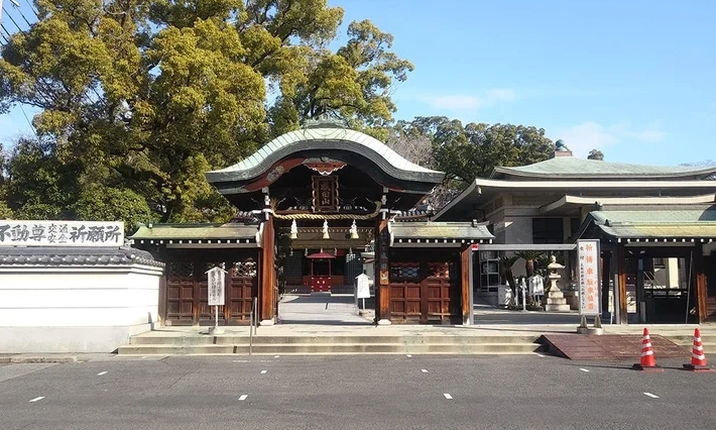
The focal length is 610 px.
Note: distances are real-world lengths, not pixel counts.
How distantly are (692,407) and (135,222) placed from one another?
16744mm

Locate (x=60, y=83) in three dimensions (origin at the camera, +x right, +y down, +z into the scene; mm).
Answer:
(-10797, -4767, 22119)

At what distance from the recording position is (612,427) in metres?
7.25

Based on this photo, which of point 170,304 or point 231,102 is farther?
point 231,102

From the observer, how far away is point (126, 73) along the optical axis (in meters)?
22.1

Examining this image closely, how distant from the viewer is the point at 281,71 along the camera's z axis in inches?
1034

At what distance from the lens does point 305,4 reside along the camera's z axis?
86.2 feet

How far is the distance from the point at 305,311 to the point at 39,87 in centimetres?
1333

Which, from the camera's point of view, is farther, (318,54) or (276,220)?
(318,54)

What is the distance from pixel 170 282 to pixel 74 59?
8630 millimetres

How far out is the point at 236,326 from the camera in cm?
1811

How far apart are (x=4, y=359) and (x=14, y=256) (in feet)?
8.15

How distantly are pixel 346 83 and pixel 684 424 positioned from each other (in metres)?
20.5

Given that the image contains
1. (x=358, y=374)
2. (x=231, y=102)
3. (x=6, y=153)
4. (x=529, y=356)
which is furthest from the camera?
(x=6, y=153)

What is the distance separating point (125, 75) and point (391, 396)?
17.4 meters

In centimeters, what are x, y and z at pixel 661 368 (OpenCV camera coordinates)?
(580, 294, 1180)

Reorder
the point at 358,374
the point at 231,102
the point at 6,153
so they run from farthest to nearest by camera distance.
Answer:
the point at 6,153
the point at 231,102
the point at 358,374

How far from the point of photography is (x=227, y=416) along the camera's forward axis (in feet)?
25.9

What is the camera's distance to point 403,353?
561 inches

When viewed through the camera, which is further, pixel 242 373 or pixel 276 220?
pixel 276 220

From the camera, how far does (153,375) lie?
1118 centimetres

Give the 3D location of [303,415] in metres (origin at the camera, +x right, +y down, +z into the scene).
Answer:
(-0.71, 2.59, 7.94)

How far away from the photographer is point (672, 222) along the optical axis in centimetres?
1894
